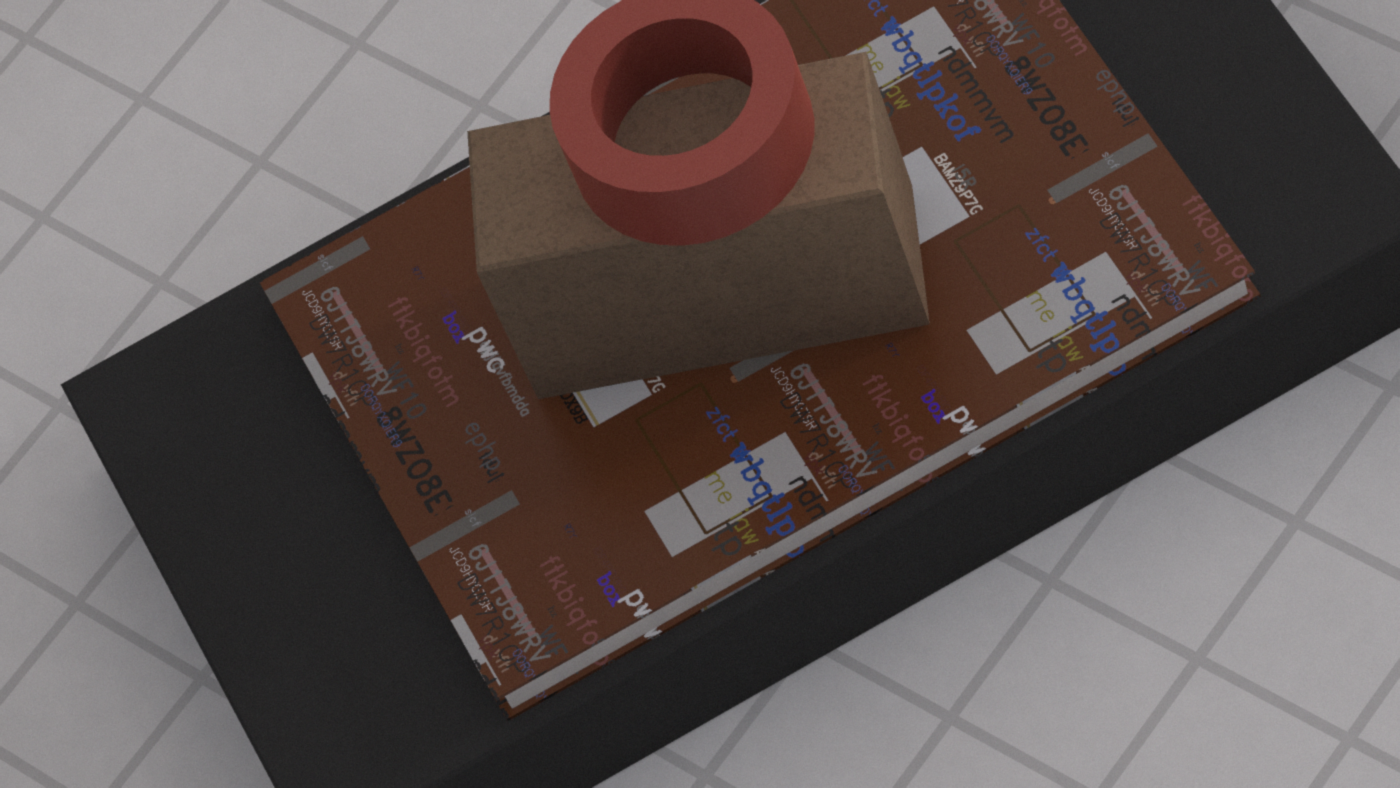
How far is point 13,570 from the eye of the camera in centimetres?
110.1

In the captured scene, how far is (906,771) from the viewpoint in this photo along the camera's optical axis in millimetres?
1028

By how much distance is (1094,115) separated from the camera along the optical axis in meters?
1.049

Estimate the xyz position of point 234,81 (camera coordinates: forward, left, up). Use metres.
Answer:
(1.157, 0.105, 0.070)

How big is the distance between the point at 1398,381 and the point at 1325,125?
54mm

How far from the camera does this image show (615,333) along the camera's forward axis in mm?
1024

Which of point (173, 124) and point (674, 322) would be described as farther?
point (173, 124)

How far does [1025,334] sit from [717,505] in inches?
2.77

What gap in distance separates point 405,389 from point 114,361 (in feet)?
0.234

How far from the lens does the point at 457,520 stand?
1032 millimetres

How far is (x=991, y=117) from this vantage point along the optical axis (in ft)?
3.458

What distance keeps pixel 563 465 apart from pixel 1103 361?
110 millimetres

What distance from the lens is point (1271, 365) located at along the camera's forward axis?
104.2cm

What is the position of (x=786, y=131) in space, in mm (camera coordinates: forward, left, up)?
(984, -17, 50)

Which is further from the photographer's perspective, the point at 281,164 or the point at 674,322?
the point at 281,164

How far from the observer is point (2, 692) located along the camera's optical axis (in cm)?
108.6
